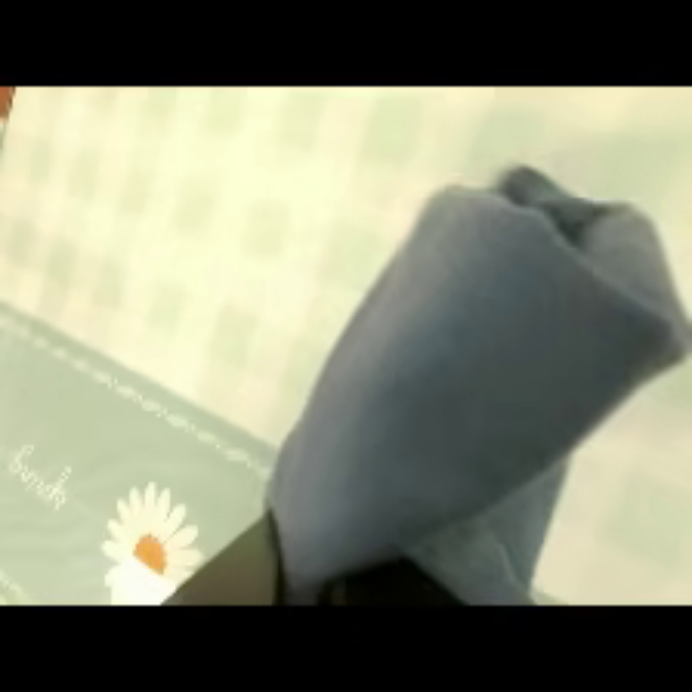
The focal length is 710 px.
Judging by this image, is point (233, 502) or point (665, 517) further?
point (233, 502)

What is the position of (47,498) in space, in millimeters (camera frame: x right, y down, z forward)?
(-242, 110, 680)

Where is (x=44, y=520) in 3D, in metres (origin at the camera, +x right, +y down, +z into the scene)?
(-0.246, 0.131, 0.683)

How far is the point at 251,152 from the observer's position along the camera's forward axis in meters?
0.50

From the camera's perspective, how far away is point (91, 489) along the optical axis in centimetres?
64.0

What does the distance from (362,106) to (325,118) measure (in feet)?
0.10

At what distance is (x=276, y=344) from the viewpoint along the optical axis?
1.622 ft

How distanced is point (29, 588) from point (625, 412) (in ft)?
1.90

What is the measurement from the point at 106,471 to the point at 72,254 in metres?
0.20

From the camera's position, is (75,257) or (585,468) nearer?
(585,468)

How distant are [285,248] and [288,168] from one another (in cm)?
5.4

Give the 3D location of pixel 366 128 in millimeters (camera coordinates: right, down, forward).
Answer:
(40, -158, 437)

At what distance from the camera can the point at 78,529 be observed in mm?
650

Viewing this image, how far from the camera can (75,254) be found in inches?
25.69

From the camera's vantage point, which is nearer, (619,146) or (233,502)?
(619,146)

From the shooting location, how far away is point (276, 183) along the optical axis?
1.598 ft

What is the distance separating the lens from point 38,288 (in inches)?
27.26

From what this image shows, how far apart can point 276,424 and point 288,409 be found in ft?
0.06

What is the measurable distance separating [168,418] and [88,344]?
0.416 ft

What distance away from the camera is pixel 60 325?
0.67m

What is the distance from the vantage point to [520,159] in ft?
1.24
